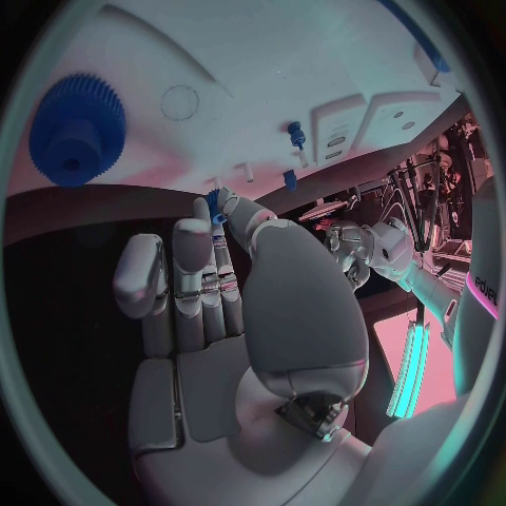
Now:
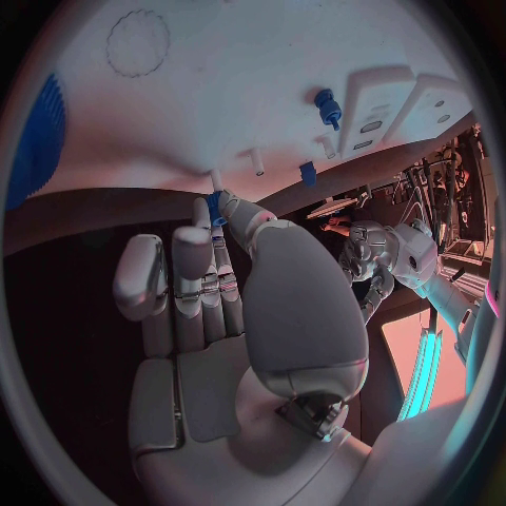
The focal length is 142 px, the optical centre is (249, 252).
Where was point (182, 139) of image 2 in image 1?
[197, 157]
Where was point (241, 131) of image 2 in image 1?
[236, 152]
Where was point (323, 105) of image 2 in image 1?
[292, 133]
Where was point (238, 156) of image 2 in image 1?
[234, 168]
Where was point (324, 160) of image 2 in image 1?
[301, 169]
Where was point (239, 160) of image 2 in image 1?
[235, 171]
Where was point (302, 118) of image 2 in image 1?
[279, 141]
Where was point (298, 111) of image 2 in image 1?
[276, 137]
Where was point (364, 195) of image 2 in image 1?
[353, 198]
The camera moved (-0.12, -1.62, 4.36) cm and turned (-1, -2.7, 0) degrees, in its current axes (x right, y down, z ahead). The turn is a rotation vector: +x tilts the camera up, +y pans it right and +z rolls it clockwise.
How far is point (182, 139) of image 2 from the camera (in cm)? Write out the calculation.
Same point in image 1: (197, 157)
Lens distortion: too large to triangulate
Depth ≈ 7.2 cm
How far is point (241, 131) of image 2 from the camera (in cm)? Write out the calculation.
Same point in image 1: (236, 152)
Lens distortion: too large to triangulate
Depth ≈ 8.5 cm
